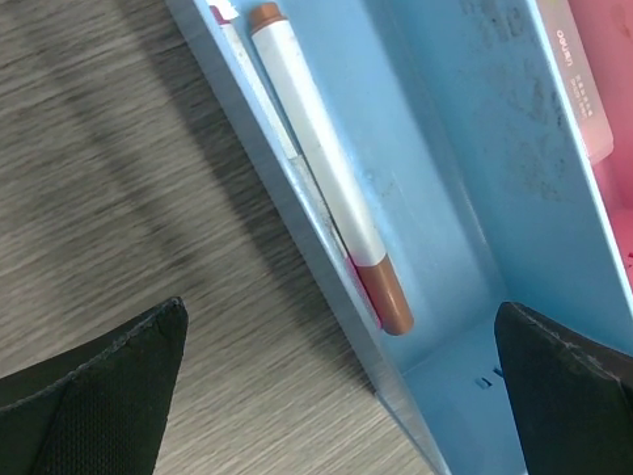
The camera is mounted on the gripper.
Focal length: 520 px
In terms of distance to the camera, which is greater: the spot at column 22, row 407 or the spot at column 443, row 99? the spot at column 443, row 99
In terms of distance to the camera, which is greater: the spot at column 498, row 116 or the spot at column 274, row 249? the spot at column 274, row 249
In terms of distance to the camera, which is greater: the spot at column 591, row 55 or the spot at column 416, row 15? the spot at column 591, row 55
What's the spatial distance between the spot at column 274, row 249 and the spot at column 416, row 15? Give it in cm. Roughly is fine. 9cm
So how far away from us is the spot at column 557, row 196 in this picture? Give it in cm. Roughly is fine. 15cm
